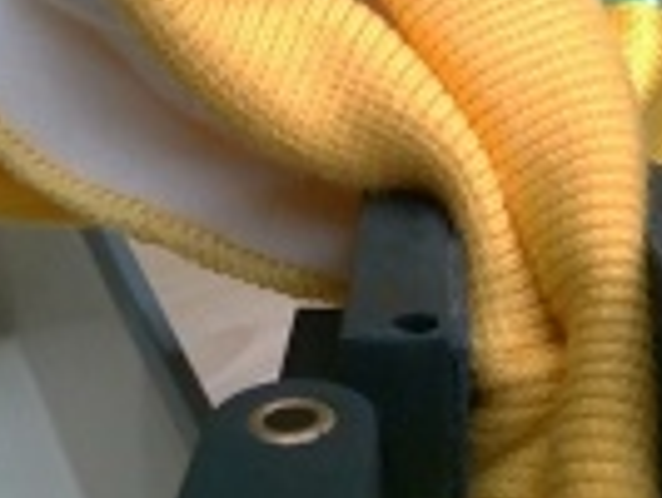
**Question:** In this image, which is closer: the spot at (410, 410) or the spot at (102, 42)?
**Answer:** the spot at (410, 410)

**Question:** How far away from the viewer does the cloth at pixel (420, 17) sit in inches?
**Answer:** 3.8 in

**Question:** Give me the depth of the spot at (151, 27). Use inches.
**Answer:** 3.7 in

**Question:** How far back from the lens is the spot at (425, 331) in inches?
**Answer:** 3.2 in

